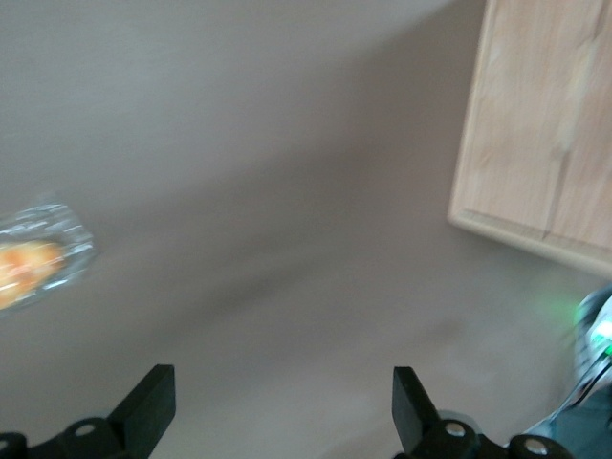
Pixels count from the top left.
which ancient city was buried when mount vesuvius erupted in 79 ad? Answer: pompeii was buried by that eruption, along with nearby towns like herculaneum.
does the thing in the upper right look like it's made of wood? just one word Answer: yes
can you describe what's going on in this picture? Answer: a plain greyish surface fills most of the view, with a pale wooden object at the upper right and a blurry orange-yellow item in clear wrapping at the left edge. two black gripper fingers poke in from the bottom, and something with a glowing green light and cables sits at the lower right.
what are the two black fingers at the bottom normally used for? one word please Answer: gripping
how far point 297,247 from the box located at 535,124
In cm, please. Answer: 32.7 cm.
